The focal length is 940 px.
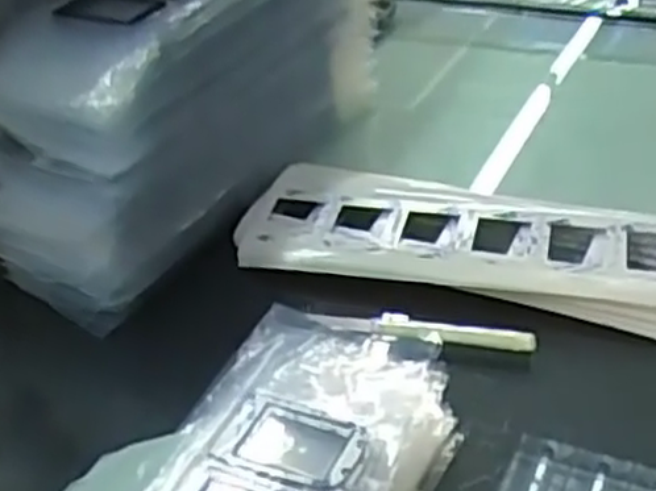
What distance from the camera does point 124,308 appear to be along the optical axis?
477 mm

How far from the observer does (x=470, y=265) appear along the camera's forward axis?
1.576 ft

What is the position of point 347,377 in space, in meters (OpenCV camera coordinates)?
(0.007, 0.052, 0.370)

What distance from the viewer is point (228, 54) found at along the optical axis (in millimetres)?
526

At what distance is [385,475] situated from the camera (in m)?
0.331

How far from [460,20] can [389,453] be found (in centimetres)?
56.6

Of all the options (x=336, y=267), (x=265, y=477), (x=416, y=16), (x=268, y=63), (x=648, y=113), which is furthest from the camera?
(x=416, y=16)

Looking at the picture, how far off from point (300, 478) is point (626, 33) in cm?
54.3

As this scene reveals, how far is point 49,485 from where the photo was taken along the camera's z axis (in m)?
0.561

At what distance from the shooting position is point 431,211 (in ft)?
1.764

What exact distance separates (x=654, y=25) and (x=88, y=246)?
1.769 feet

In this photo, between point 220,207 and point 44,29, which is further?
point 220,207

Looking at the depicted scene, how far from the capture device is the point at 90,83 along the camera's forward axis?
434mm

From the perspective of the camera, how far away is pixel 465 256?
19.17 inches

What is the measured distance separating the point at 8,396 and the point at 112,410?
6.1 centimetres

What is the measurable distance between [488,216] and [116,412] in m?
0.238

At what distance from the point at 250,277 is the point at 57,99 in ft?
0.450

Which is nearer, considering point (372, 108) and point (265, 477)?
point (265, 477)

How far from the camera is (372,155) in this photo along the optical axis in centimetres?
69.2

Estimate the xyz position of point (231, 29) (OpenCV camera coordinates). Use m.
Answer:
(-0.053, -0.119, 0.517)

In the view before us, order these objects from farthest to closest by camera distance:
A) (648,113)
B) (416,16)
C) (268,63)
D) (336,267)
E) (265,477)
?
(416,16) → (648,113) → (268,63) → (336,267) → (265,477)

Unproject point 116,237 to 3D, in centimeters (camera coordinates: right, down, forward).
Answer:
(-10.5, -0.4, 46.5)

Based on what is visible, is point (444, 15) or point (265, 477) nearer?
point (265, 477)
